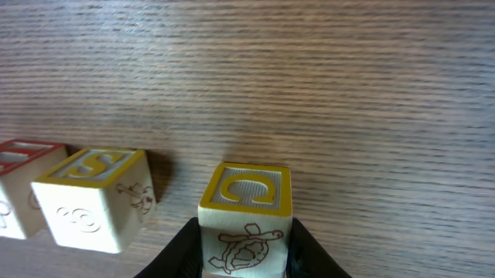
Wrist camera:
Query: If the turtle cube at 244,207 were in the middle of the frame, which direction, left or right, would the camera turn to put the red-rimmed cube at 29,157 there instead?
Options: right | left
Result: left
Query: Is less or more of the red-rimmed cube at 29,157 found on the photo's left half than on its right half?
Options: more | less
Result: more
